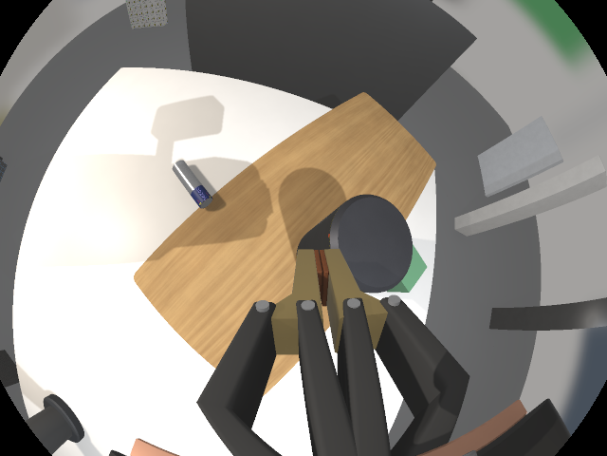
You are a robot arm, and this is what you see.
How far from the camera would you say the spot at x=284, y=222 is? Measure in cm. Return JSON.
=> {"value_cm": 24.4}
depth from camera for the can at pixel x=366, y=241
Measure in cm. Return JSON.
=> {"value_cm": 14.1}
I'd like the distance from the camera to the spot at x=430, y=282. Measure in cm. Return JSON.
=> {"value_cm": 28.0}
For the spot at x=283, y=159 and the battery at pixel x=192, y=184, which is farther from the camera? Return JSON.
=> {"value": "spot at x=283, y=159"}
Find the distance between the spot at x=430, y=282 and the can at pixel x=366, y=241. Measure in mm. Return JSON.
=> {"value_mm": 221}
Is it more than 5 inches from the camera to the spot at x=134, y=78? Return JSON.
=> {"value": true}
